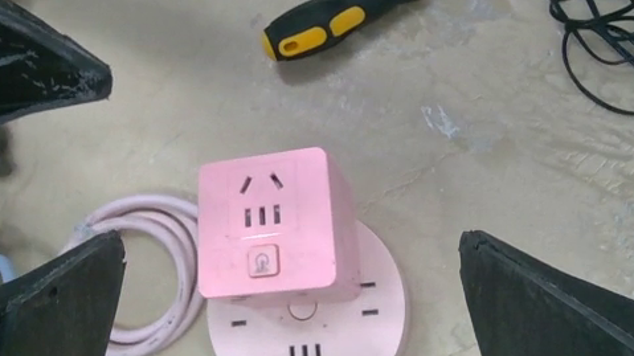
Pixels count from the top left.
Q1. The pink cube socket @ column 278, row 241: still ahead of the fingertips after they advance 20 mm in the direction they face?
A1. Yep

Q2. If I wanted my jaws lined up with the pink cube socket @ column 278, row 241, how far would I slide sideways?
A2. 7 mm to the left

